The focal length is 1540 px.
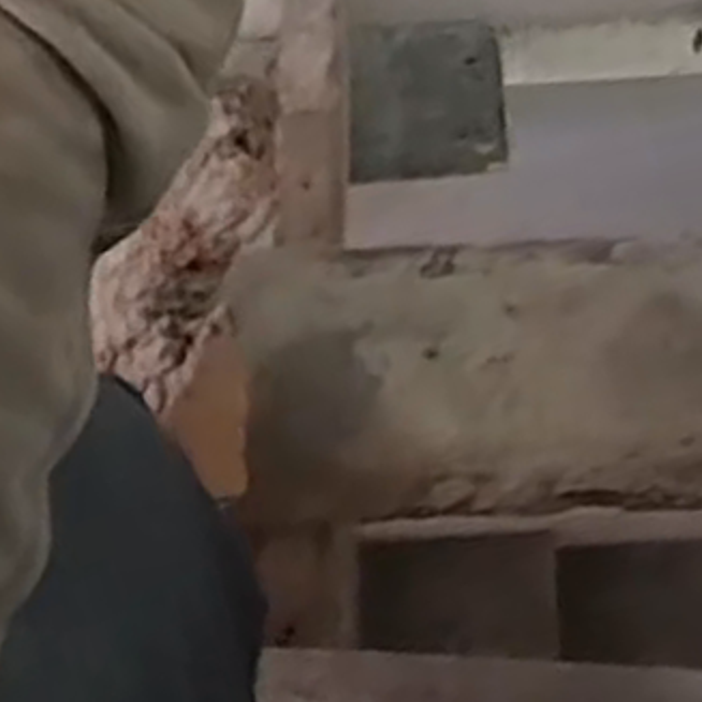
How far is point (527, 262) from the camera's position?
0.762 m

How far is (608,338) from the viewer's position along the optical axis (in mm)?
745

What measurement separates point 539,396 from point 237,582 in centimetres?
31.3

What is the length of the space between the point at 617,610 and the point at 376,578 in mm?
377

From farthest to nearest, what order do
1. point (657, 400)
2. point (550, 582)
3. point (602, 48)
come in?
1. point (550, 582)
2. point (602, 48)
3. point (657, 400)

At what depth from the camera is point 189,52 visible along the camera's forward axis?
0.361 m

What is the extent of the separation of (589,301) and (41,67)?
0.455 m

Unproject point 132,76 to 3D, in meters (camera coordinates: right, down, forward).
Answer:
(-0.048, -0.061, 0.350)

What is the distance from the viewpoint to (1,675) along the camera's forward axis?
0.388 metres

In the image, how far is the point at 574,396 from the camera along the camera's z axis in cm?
73.8

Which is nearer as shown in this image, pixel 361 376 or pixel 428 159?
pixel 361 376

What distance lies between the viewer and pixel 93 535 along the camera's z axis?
0.414 m

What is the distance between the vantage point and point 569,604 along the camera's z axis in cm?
236.1

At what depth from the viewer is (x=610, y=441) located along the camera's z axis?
0.726 meters

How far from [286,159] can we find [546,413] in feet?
0.641

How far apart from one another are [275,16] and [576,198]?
251 mm

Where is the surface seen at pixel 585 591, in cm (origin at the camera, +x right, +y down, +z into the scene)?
(36.2, 37.3, 235.7)

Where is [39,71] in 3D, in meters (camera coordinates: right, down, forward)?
(-0.065, -0.059, 0.337)

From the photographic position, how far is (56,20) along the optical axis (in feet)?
1.101

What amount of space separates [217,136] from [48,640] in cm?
26.5

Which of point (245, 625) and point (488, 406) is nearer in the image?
point (245, 625)

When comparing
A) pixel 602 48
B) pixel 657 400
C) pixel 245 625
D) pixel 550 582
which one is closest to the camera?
pixel 245 625
